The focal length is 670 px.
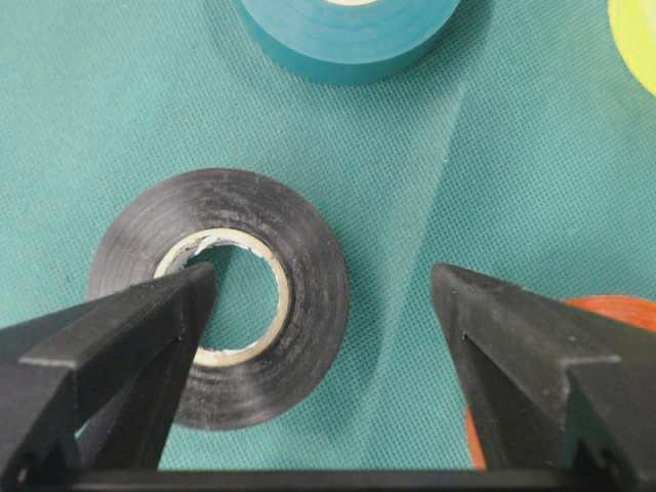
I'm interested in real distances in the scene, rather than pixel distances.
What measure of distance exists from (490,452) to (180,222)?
10.3cm

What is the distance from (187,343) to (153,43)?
10.9cm

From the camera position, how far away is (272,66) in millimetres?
205

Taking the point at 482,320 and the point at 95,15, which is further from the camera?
the point at 95,15

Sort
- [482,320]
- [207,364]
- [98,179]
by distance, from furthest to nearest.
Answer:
1. [98,179]
2. [207,364]
3. [482,320]

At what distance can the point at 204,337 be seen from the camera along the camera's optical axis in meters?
0.20

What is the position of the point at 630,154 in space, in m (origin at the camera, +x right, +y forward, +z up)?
(0.095, 0.206, 0.031)

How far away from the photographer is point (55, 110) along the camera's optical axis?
0.658 feet

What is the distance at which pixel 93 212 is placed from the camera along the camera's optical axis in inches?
7.79

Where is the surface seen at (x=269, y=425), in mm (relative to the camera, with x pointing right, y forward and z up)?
(-16, 194, -49)

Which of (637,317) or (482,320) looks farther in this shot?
(637,317)

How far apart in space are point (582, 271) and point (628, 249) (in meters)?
0.02

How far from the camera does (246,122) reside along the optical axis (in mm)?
203

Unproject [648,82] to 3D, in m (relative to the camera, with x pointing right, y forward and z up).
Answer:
(0.100, 0.205, 0.053)

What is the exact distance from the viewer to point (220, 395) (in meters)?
0.18

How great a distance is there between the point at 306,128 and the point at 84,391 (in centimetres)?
12.9

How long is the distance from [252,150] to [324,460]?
3.71 inches

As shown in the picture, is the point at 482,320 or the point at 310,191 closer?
the point at 482,320

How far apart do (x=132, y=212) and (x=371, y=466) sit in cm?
9.9

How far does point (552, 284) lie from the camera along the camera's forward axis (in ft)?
0.66

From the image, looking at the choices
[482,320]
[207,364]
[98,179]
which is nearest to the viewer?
[482,320]

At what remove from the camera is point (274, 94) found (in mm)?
204

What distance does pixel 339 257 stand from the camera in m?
0.18
